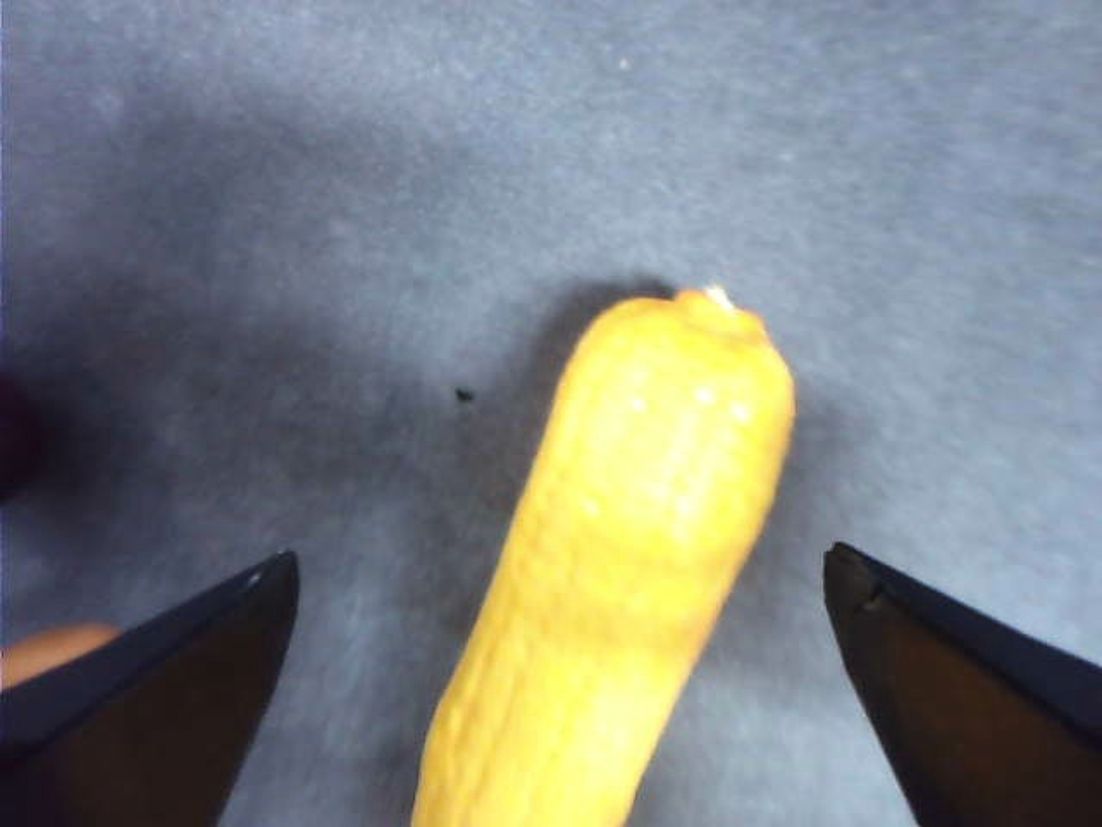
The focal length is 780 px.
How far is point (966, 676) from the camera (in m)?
0.093
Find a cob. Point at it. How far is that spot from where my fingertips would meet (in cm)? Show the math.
Where the fingertips would meet: pixel (563, 573), depth ≈ 13.3 cm
Cob: pixel (622, 552), depth ≈ 12.5 cm
Ahead = object depth - fingertip depth = 12.5 - 13.3 = -0.8 cm
Right of the fingertips ≈ 0.9 cm
Down from the fingertips ≈ -0.5 cm
Distance = √(ahead² + right² + down²) = √((-0.8)² + 0.9² + (-0.5)²) = 1.3 cm
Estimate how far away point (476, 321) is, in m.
0.169
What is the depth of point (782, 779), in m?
0.162
